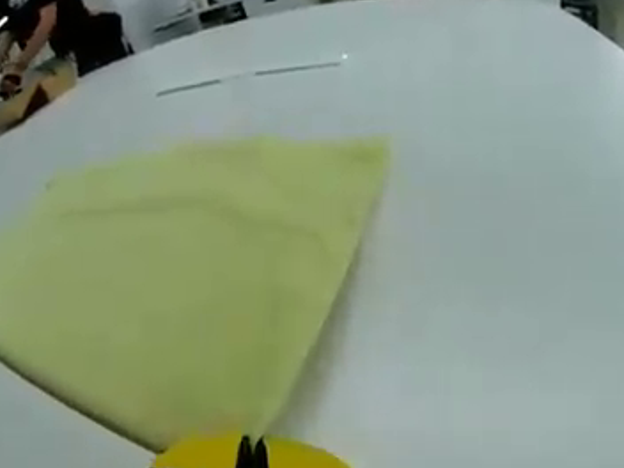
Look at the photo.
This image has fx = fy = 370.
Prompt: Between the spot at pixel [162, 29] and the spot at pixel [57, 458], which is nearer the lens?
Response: The spot at pixel [57, 458]

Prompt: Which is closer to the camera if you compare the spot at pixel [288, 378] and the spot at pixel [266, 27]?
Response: The spot at pixel [288, 378]

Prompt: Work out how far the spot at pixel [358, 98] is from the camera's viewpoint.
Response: 13.1 in

